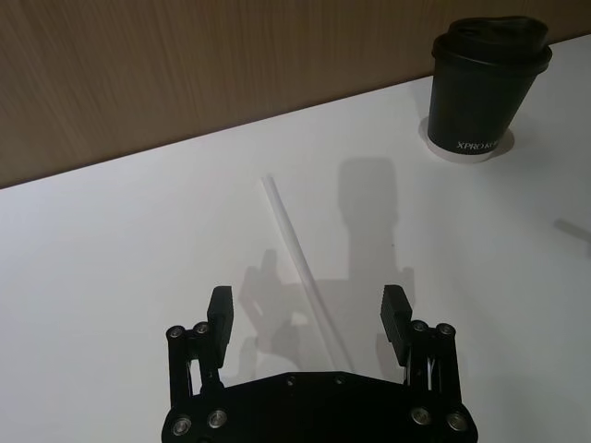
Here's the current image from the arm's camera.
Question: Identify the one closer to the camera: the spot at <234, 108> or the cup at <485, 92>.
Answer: That's the cup at <485, 92>.

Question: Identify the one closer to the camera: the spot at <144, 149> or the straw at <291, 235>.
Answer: That's the straw at <291, 235>.

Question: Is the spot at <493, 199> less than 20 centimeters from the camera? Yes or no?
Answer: no

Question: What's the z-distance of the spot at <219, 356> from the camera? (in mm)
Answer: 149 millimeters.

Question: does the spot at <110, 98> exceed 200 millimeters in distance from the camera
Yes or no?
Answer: yes

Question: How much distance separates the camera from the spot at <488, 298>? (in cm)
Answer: The depth is 24 centimeters.

